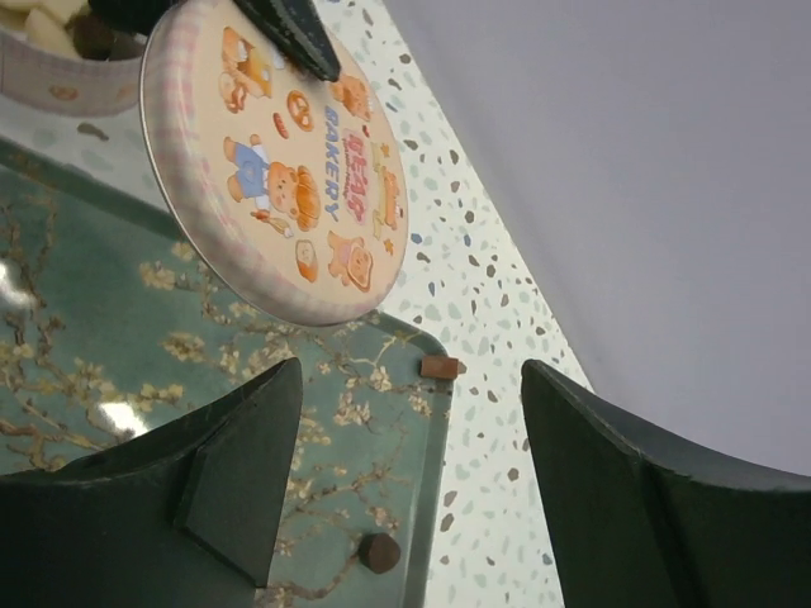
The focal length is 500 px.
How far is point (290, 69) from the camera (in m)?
0.188
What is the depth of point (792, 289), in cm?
51.5
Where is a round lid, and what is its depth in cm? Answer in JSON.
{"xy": [276, 165], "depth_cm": 17.3}
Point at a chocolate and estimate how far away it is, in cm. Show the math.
Pixel: (378, 551)
Endpoints: (366, 565), (393, 538)
Apparent size = √((393 - 366)² + (565 - 538)²) = 38 px
Physical size ≈ 3.0 cm
Depth = focal length × physical size / apparent size = 500 × 3.0 / 38 = 39.5 cm
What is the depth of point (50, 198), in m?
0.325
